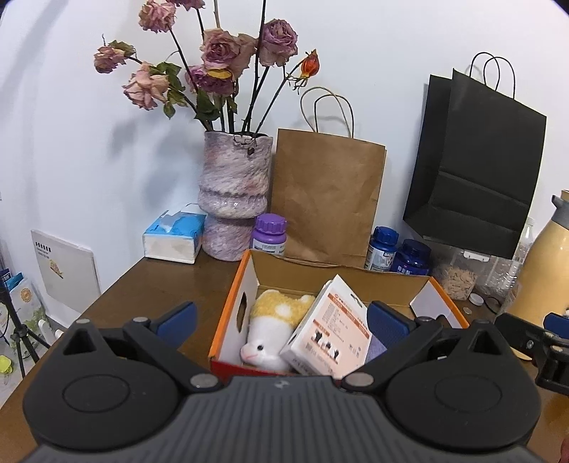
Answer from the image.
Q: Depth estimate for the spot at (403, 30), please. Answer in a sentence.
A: I'd say 390 millimeters.
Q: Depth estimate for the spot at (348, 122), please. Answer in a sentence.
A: I'd say 496 millimeters.
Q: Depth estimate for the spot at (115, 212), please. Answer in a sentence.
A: I'd say 644 millimeters.
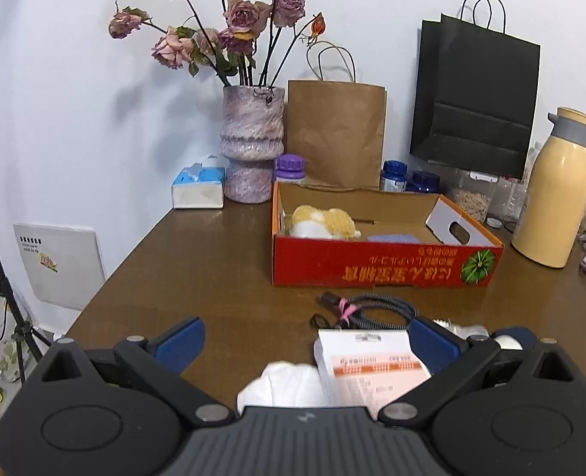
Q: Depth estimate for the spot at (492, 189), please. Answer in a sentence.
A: I'd say 637 millimeters.
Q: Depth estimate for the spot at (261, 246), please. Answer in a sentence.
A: I'd say 505 millimeters.
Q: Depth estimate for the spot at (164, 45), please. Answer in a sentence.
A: I'd say 432 millimeters.
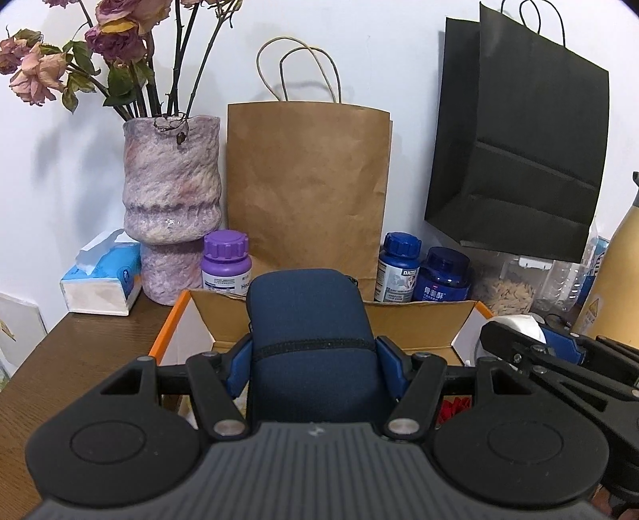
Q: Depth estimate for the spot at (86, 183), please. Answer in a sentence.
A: I'd say 403 millimeters.
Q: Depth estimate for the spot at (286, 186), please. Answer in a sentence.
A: I'd say 353 millimeters.
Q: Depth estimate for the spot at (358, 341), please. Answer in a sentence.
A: I'd say 135 millimeters.
